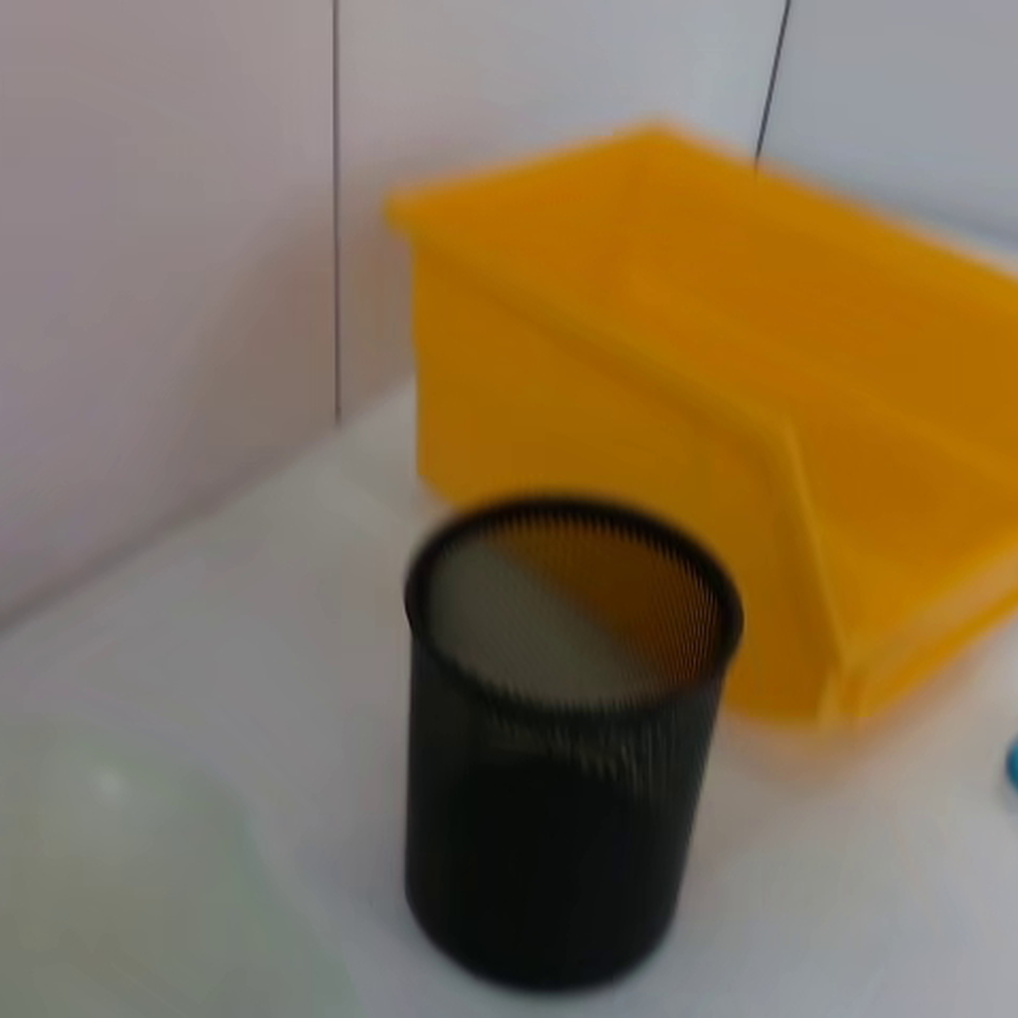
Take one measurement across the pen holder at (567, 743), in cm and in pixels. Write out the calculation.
Physical size ~ 7.6 cm
Edges: (408, 743), (709, 743)
Size in pixels = 709 - 408 = 301 px
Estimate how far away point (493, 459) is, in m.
0.470
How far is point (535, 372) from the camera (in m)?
0.430
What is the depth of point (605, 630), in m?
0.360
